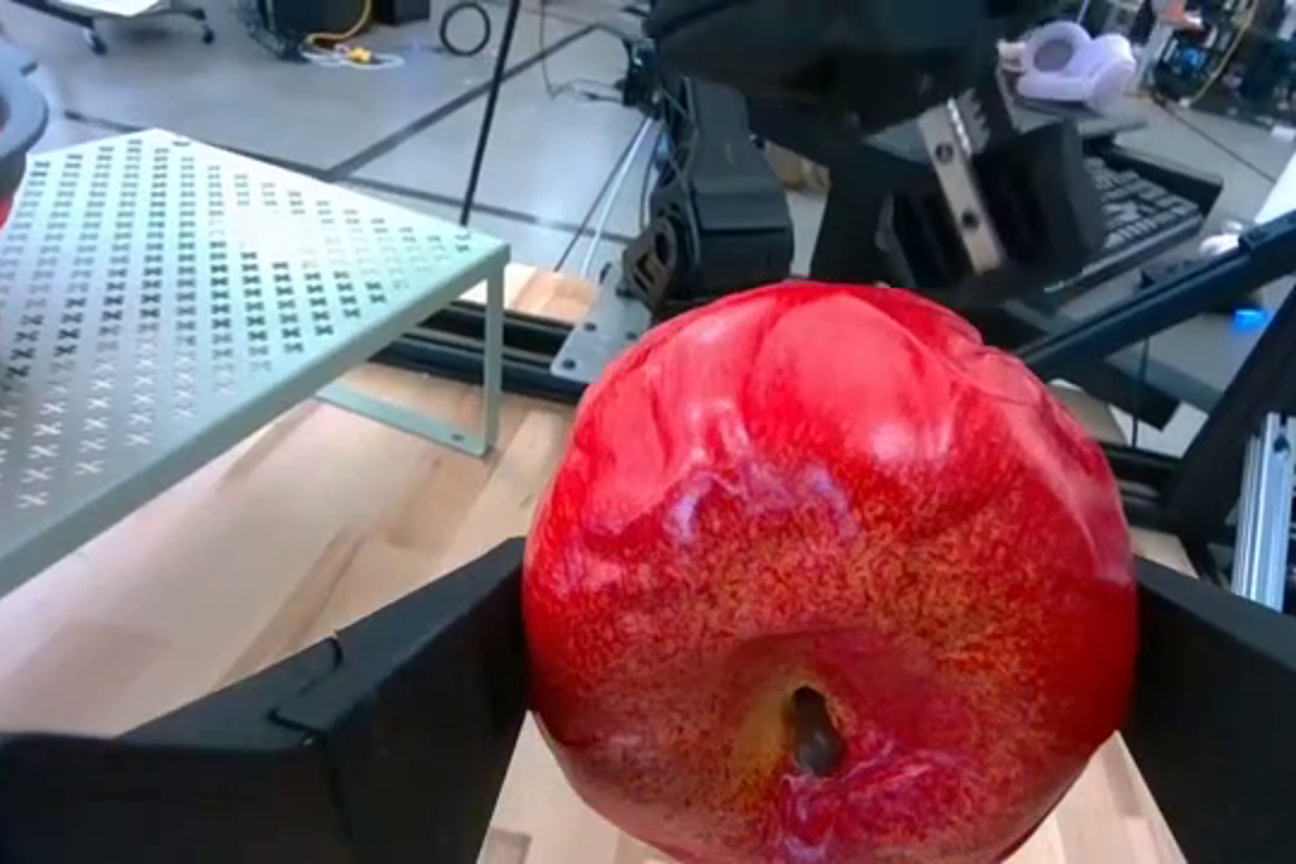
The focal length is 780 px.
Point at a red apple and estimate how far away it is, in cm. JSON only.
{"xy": [829, 591], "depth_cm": 7.6}
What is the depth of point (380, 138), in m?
2.92
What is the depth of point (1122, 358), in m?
0.61
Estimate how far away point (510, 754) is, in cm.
9.4
